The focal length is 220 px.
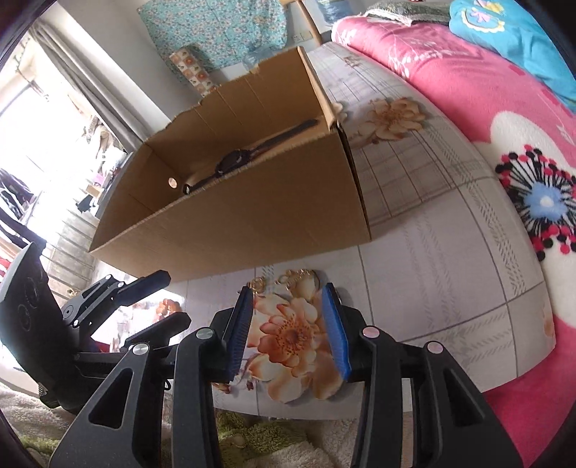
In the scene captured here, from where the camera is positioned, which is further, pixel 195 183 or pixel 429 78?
pixel 195 183

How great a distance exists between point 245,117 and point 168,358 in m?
0.311

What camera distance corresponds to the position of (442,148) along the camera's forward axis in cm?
15.6

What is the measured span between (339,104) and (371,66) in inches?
5.27

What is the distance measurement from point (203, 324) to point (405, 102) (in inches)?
13.77

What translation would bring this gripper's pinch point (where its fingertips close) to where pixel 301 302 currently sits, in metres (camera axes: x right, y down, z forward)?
(0.012, 0.016, 0.048)

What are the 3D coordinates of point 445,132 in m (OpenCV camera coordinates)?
(0.161, -0.108, 0.162)

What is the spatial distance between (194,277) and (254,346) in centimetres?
11.2

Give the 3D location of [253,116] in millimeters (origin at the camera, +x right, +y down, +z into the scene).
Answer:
(-47, -177, 284)

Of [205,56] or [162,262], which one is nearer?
[162,262]

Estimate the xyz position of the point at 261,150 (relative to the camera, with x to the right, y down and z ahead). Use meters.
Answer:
(-0.035, -0.124, 0.296)

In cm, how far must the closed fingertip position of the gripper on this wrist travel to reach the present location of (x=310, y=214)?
5.4

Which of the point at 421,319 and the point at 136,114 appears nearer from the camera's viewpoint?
the point at 421,319

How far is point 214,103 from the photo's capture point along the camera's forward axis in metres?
0.260

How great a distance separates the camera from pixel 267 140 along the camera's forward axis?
0.311 metres

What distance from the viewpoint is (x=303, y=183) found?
0.111 m

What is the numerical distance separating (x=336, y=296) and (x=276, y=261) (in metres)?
0.101

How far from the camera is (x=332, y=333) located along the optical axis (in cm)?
9.0

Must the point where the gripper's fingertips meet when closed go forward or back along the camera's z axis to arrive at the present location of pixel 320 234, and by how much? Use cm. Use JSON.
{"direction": "forward", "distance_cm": 3.0}

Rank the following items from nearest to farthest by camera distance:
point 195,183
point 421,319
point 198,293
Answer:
point 421,319, point 198,293, point 195,183

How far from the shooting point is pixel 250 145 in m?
0.324

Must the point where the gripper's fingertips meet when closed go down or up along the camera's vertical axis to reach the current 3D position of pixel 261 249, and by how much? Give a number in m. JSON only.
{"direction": "up", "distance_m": 0.028}

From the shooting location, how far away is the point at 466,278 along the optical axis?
0.112 m

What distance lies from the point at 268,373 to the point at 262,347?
2.3 centimetres

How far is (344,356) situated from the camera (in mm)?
69

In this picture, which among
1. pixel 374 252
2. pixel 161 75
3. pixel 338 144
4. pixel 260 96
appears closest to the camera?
pixel 338 144

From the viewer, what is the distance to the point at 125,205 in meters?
0.261
